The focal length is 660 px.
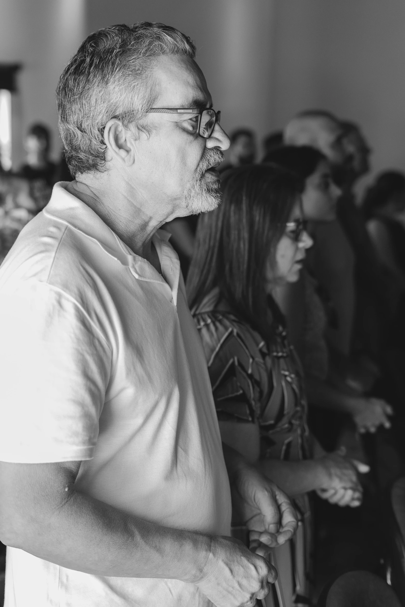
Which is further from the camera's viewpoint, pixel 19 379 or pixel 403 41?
pixel 403 41

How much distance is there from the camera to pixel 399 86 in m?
7.69

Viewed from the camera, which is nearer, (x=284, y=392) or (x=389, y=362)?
(x=284, y=392)

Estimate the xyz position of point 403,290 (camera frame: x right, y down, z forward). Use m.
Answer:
(1.17, -0.08, 3.84)

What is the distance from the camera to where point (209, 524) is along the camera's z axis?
40.3 inches

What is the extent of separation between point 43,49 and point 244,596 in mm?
9700

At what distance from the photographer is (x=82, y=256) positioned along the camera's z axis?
0.86 metres

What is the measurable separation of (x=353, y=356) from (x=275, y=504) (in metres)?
1.83

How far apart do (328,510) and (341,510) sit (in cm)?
7

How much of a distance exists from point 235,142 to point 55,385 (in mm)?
6051

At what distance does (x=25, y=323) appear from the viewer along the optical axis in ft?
2.55

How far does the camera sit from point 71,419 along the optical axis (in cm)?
78

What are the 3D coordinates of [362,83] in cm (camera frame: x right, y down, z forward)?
(195, -269, 799)

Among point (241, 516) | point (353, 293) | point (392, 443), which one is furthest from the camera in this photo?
point (353, 293)

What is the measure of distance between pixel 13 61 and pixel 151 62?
373 inches

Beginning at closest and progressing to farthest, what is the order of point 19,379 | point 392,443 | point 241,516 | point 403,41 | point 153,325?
1. point 19,379
2. point 153,325
3. point 241,516
4. point 392,443
5. point 403,41

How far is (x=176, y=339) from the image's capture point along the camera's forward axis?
1017 mm

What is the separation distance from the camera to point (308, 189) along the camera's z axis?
2.48m

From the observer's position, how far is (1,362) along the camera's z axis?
2.60 feet

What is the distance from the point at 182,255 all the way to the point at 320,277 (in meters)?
0.74

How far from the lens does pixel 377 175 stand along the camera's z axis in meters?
7.77

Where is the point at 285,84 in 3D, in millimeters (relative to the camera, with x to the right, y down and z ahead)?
(1114, -2944, 8797)

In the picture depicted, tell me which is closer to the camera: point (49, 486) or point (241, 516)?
point (49, 486)
